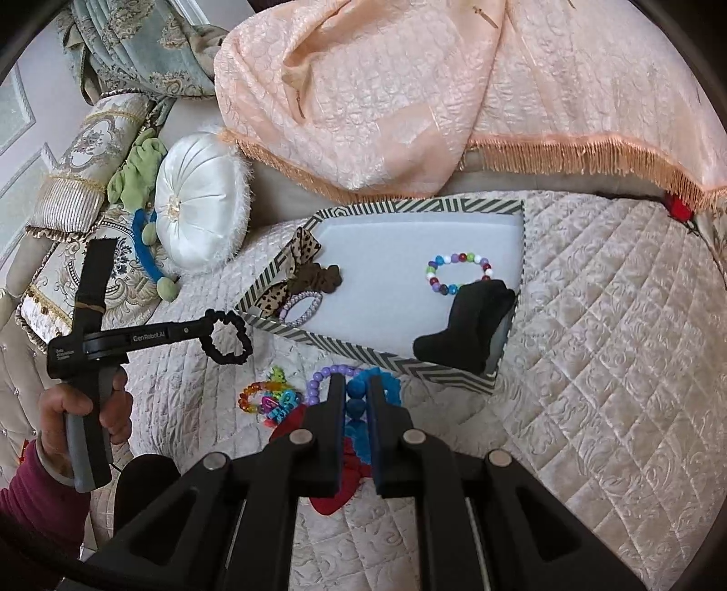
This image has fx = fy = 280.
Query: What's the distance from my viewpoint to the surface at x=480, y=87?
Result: 24.2 centimeters or so.
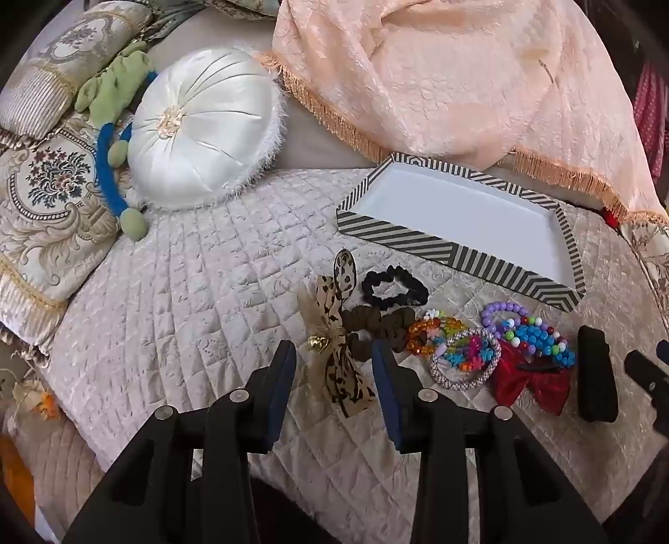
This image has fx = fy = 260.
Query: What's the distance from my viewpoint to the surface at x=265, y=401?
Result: 7.6 centimeters or so.
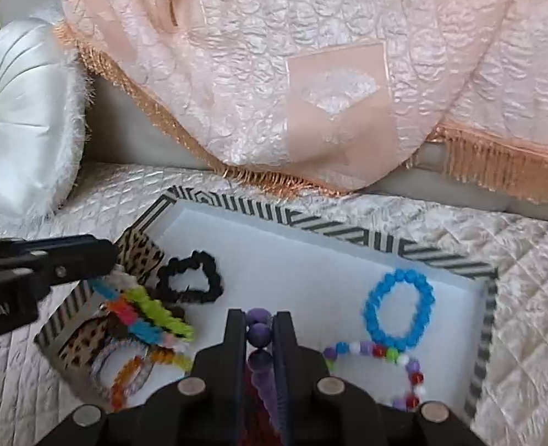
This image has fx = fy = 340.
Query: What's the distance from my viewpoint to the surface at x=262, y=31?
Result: 29.9 centimeters or so.
